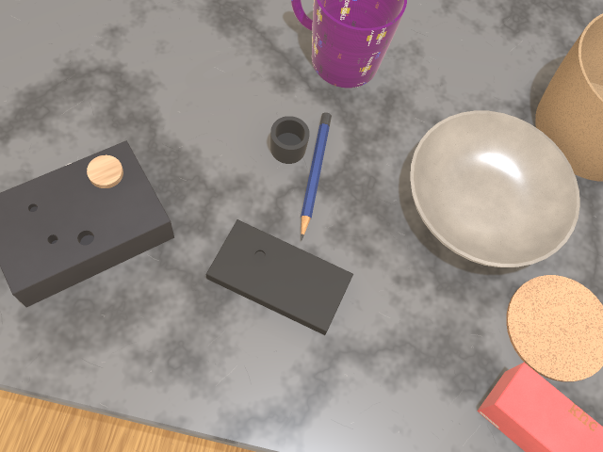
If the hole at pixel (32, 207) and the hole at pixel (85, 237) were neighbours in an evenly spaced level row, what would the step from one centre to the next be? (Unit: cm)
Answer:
5.1 cm.
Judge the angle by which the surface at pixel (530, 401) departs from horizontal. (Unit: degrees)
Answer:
0 deg.
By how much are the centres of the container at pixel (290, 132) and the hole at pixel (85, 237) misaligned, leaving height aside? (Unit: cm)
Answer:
20.0 cm.
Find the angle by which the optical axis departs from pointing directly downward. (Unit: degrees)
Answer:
24 deg.
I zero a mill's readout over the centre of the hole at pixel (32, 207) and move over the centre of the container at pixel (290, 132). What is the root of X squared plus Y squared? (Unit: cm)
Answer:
22.8 cm.
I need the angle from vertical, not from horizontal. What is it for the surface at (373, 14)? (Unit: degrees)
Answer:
5 deg.
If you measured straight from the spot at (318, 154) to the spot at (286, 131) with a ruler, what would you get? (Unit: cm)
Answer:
3.9 cm.
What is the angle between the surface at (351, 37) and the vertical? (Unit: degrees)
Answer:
3 deg.
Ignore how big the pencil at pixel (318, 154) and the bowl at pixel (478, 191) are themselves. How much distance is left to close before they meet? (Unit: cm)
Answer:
8.4 cm.
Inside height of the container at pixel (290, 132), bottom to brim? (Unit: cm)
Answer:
2.2 cm.
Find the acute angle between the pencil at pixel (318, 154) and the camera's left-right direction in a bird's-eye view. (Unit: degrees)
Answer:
79 deg.
